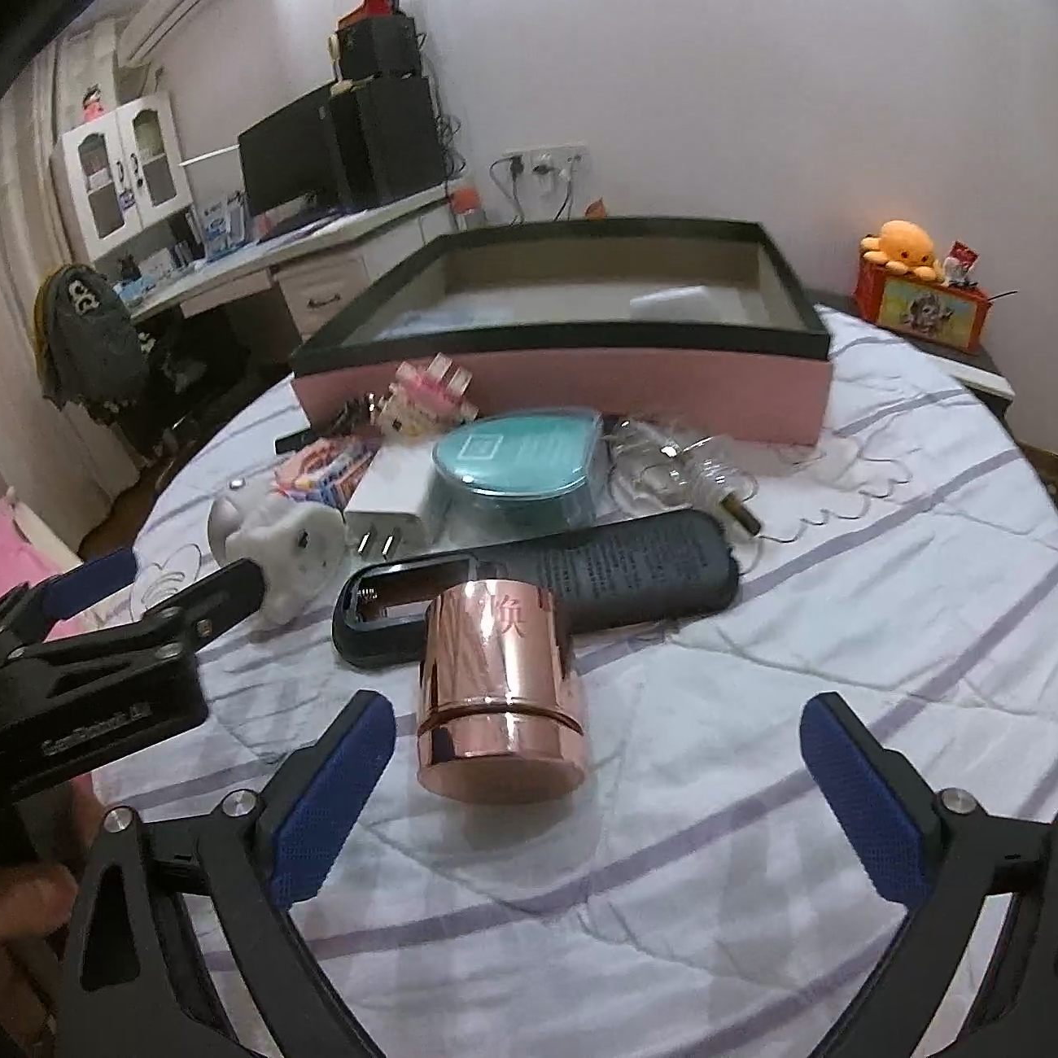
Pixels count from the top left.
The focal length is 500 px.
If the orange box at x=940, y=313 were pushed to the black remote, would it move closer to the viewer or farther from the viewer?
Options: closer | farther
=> closer
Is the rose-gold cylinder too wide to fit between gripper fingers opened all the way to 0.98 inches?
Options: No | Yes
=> Yes
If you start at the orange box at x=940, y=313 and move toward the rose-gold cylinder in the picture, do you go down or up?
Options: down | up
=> down
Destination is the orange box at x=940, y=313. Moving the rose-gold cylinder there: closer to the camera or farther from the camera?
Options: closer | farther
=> farther
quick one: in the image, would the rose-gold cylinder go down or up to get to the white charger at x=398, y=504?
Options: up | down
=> up
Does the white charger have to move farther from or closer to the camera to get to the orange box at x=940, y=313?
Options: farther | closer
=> farther
